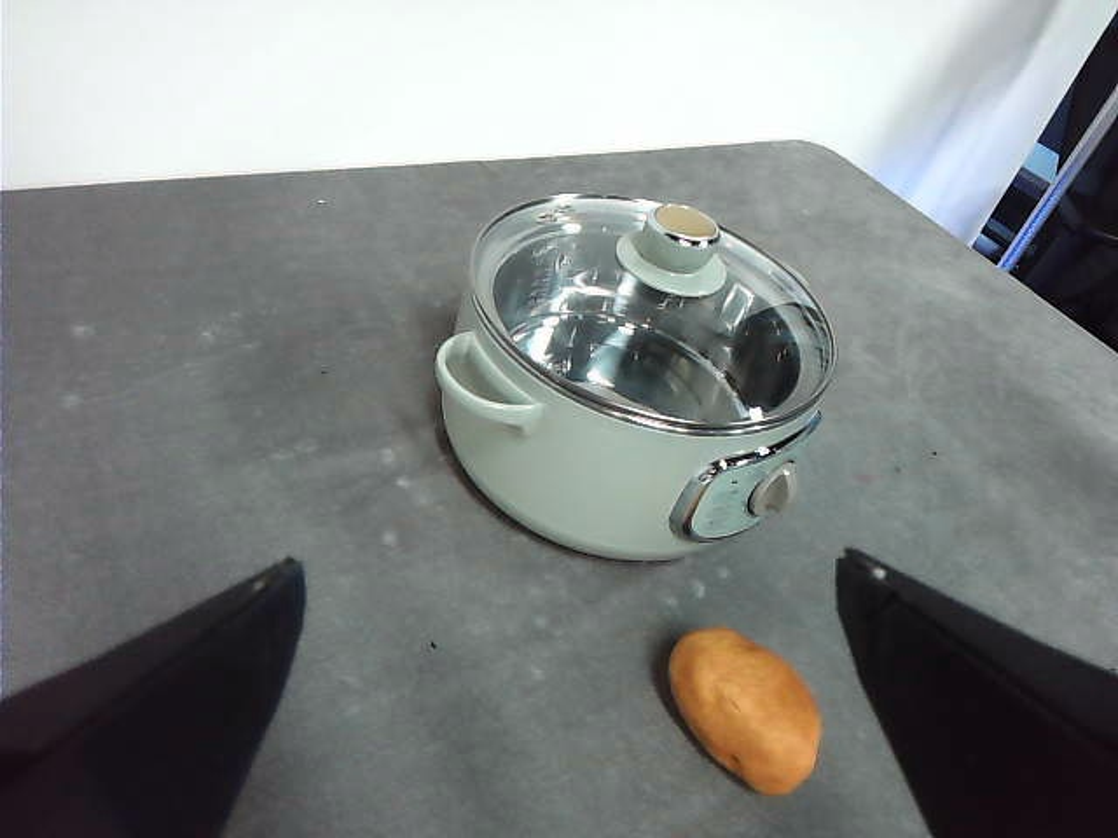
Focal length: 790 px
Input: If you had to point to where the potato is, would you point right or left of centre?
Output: right
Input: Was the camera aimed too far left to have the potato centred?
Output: yes
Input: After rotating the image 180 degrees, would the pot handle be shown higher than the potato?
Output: no
